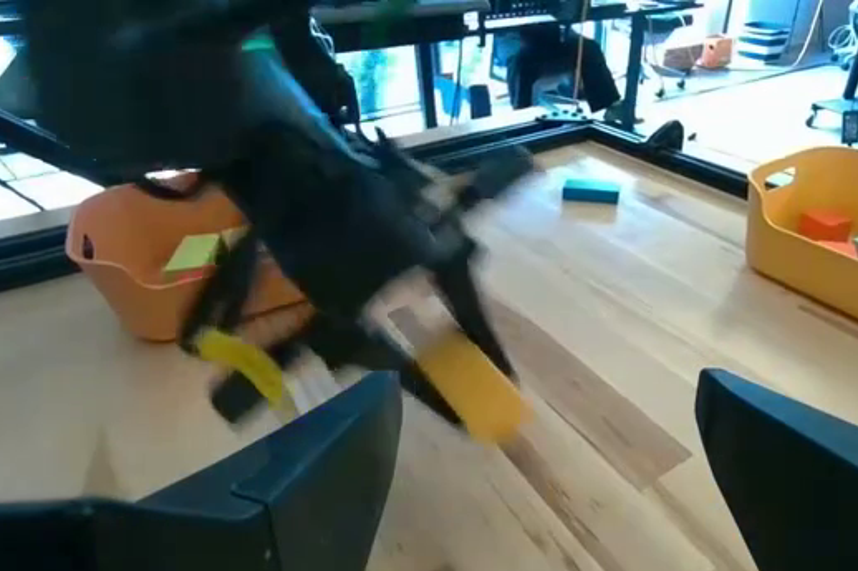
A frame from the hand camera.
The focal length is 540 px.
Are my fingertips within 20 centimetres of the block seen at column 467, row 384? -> yes
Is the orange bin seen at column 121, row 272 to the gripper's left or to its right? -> left
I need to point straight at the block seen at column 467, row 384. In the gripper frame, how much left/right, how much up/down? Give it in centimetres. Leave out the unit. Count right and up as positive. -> [-2.9, -7.6]
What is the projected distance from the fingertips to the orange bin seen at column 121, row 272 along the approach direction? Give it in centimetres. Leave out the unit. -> 23.4
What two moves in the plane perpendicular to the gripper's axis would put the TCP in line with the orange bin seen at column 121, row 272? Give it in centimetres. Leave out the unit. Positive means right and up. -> [-25.9, -5.0]
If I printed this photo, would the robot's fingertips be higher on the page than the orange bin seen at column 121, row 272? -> no
